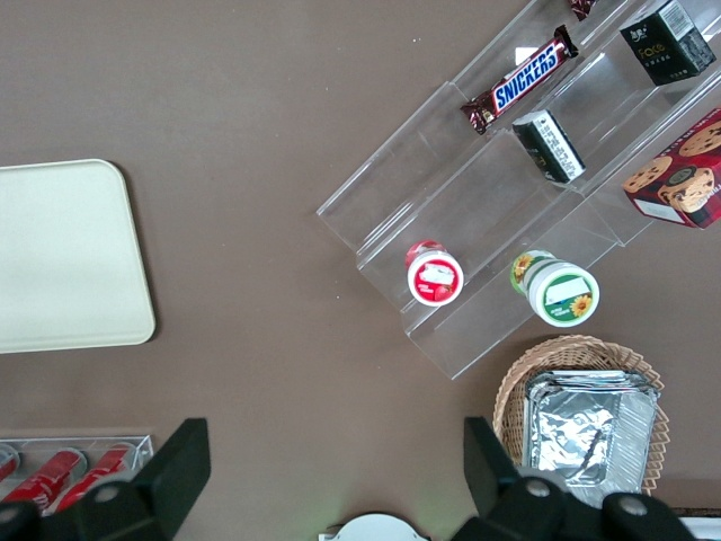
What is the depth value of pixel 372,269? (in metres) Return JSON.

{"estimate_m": 0.583}

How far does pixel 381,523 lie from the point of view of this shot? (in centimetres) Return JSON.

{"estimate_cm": 70.5}

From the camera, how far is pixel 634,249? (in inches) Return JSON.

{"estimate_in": 23.6}

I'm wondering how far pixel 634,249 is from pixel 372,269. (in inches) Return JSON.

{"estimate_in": 13.9}

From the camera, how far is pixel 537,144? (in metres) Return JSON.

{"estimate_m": 0.430}

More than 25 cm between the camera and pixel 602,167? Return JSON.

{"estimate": true}

